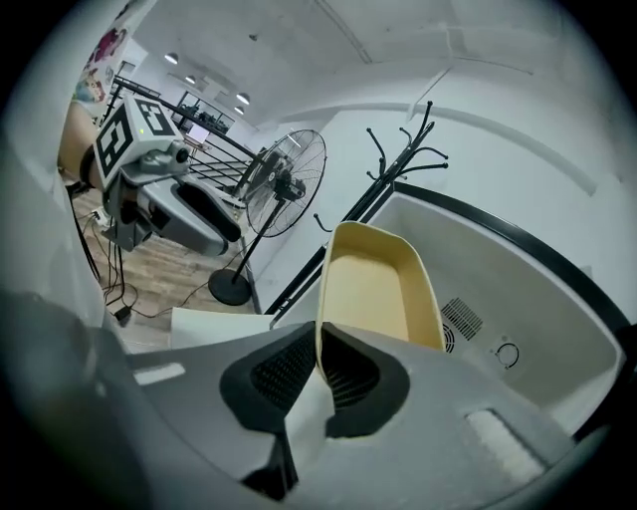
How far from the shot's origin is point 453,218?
0.14 m

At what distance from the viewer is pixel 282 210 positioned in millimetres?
1038

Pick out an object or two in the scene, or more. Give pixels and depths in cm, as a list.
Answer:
- container (372, 288): 16.4 cm

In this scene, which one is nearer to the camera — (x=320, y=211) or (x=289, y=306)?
(x=289, y=306)

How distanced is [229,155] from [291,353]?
383.3 cm

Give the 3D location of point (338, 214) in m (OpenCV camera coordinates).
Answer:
(0.126, -0.223, 0.935)

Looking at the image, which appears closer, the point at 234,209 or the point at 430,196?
the point at 430,196

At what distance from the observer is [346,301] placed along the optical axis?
0.494 ft

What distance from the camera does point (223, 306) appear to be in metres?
1.09

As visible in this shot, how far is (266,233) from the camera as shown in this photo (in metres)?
1.09

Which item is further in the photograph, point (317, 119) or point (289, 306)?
point (317, 119)

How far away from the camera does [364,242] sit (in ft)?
0.60

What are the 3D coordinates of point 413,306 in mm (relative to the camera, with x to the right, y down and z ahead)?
(106, 64, 148)

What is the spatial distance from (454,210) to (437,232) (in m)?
0.07

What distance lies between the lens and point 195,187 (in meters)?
0.15

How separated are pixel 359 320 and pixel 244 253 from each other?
1890 millimetres

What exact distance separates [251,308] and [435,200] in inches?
58.31

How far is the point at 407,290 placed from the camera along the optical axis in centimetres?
16.1
